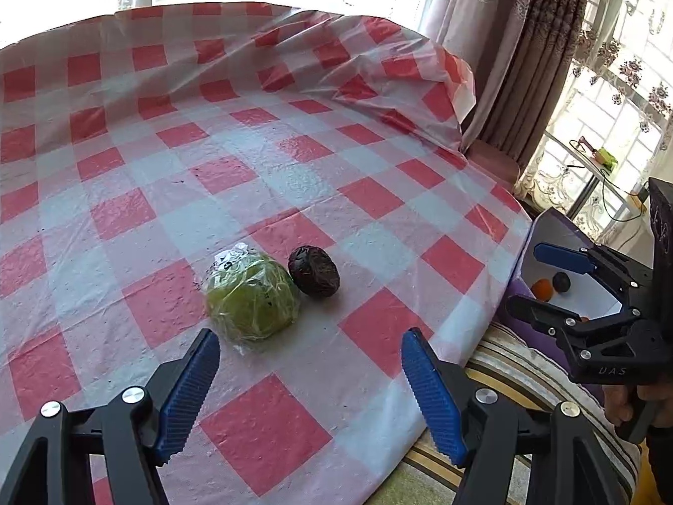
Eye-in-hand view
Suppose a robot drags the red-and-white checked plastic cloth @ (84,170) a little to the left. Relative to the image, is that toward the centre or away from the centre?

away from the centre

To touch the pink stool @ (480,154), would the camera have to travel farther than the dark fruit @ (315,274) is from it?

yes

With col = 1 - int(2 * x / width), which index would the red-and-white checked plastic cloth @ (84,170) get, column 1 or column 0?

column 1

Seen from the camera, which direction should I sweep my arm to get from the pink stool @ (480,154) over to the green fruit @ (251,297): right or left?

left

Tapping the green fruit @ (251,297) on its left side as the camera sees it: will that move the green fruit @ (251,297) away from the pink stool @ (480,154)?

no

